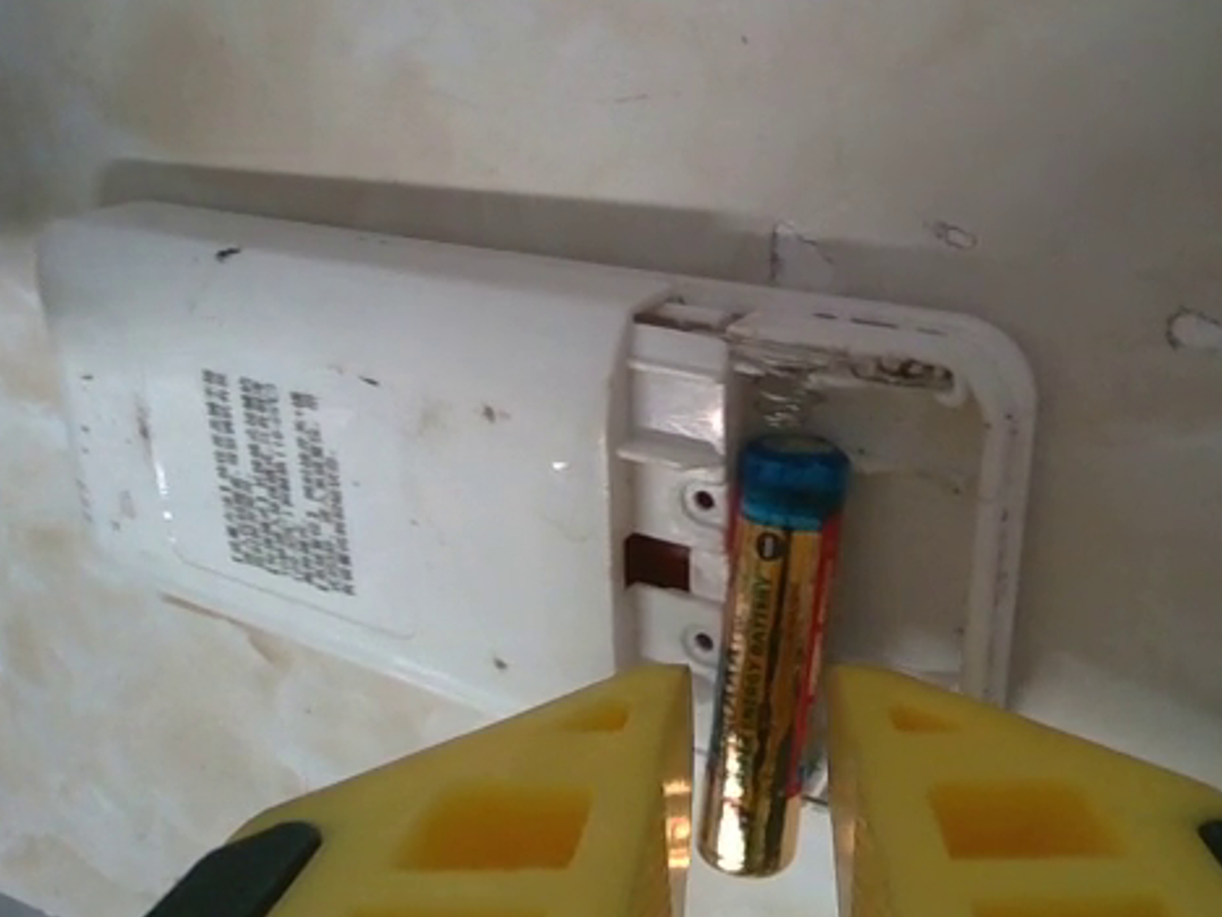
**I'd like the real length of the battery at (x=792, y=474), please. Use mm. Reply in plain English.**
The actual length of the battery at (x=792, y=474) is close to 43 millimeters.

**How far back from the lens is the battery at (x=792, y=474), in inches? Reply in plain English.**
The distance between the lens and the battery at (x=792, y=474) is 3.7 inches.

